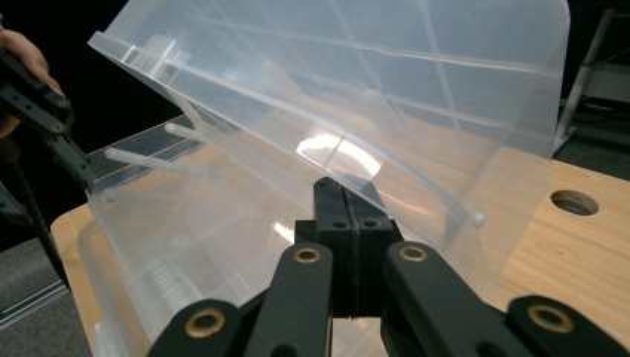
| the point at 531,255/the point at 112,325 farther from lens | point at 531,255 |
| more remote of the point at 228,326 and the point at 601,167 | point at 601,167 |
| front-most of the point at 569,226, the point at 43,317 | point at 569,226 |
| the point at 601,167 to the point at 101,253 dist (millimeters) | 1868 |
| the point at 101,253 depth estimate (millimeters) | 317 |
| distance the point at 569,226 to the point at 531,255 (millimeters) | 70 |
